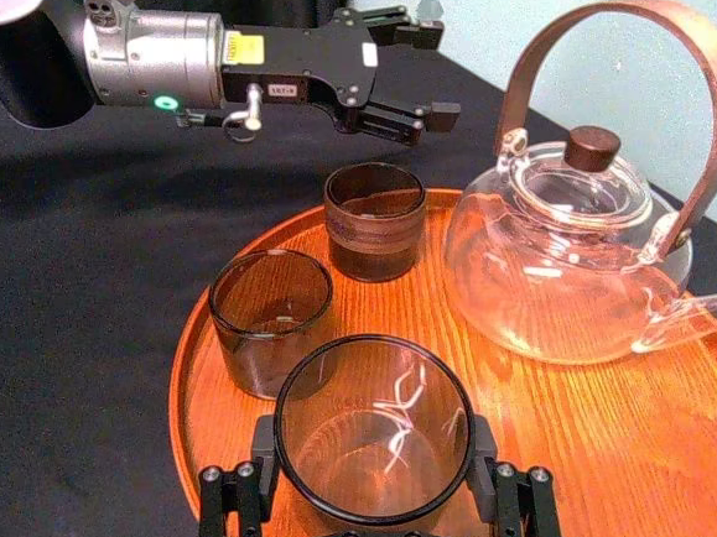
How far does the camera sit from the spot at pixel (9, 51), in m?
0.271

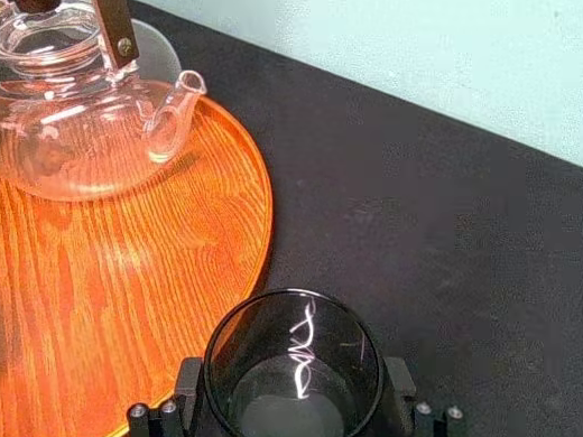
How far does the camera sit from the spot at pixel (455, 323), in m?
0.234

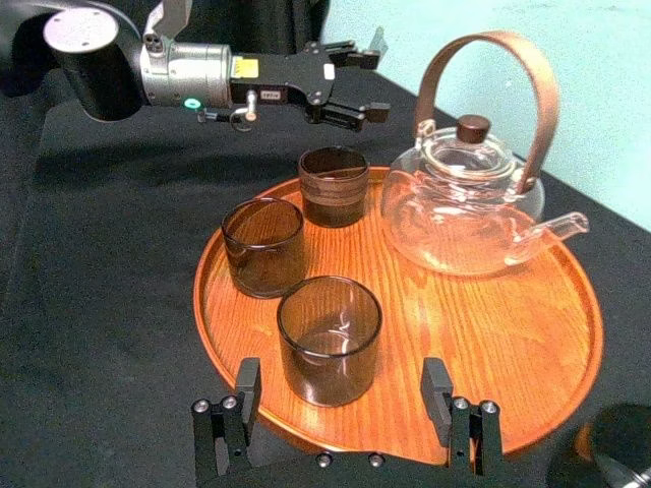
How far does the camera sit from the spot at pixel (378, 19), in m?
0.764

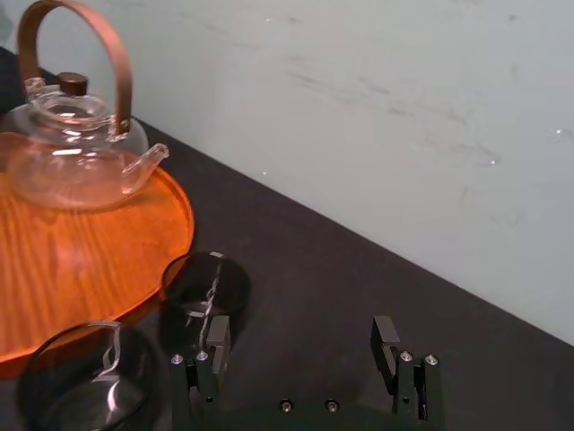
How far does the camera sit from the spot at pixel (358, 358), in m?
0.309

